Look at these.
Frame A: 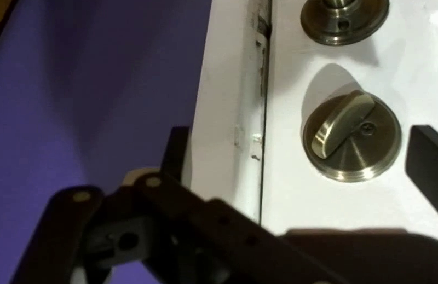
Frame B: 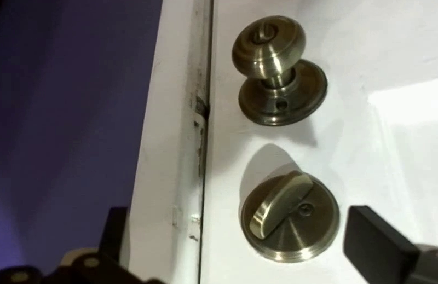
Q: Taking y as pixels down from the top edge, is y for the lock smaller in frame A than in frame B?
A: yes
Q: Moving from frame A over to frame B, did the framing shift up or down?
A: up
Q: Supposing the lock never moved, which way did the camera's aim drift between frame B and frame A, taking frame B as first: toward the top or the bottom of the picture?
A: the bottom
